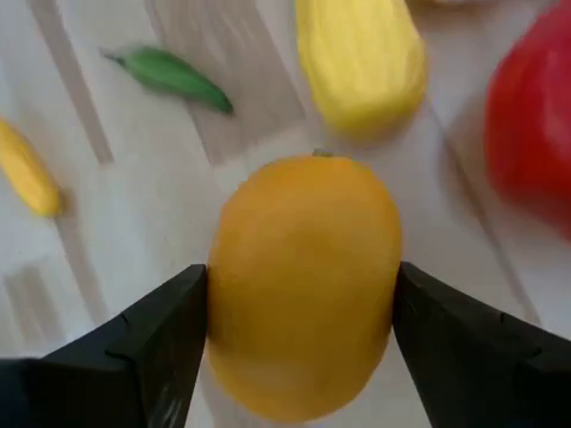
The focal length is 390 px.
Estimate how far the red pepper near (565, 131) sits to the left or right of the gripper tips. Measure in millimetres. Should be 58 mm right.
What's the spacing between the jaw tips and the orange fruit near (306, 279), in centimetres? About 2.0 cm.
